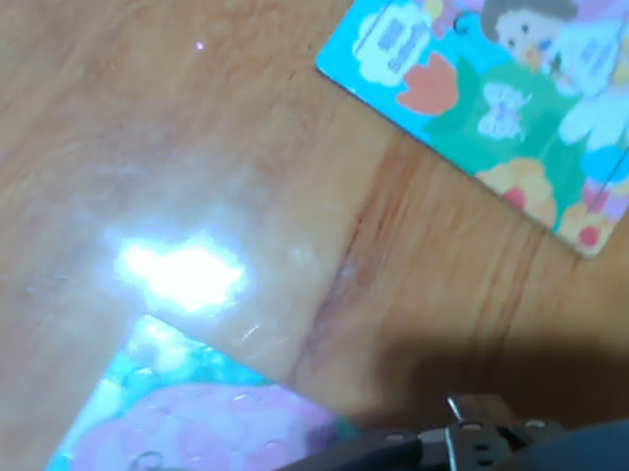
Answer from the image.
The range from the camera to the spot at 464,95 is 318 mm.
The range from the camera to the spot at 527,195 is 315 mm.
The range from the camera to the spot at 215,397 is 301 mm.
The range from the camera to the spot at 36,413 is 298 mm.
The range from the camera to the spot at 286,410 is 302 mm.
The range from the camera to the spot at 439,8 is 321 mm.
